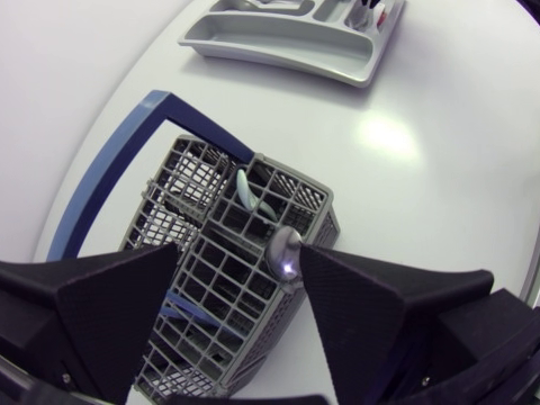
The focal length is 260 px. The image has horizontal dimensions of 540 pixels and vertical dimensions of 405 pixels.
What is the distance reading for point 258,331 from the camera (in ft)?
0.48

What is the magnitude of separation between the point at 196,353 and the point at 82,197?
132 millimetres

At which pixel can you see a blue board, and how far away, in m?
[140,134], 0.100 m

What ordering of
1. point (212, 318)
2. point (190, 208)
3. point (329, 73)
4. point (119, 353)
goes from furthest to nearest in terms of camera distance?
1. point (329, 73)
2. point (190, 208)
3. point (212, 318)
4. point (119, 353)

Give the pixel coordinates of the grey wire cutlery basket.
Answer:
[223, 264]

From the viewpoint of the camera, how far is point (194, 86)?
0.41 meters

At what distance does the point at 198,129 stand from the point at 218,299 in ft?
0.37

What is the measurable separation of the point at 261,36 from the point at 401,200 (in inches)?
14.04

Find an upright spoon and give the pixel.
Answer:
(282,253)

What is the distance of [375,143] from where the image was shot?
0.27 metres

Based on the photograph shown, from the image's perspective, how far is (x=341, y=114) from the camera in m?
0.30

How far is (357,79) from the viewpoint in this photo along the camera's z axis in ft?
0.87

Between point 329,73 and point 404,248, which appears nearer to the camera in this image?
point 404,248

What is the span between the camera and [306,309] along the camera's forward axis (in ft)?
0.82

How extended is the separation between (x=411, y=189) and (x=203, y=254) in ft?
0.71

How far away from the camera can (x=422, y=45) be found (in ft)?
0.92

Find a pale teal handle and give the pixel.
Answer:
[243,190]

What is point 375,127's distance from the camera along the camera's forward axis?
0.910 ft

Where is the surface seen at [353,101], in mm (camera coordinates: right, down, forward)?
(110, -126, 296)

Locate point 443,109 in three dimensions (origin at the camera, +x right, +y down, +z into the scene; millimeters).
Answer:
(221, -109, 250)

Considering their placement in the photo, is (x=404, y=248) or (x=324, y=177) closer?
(x=404, y=248)
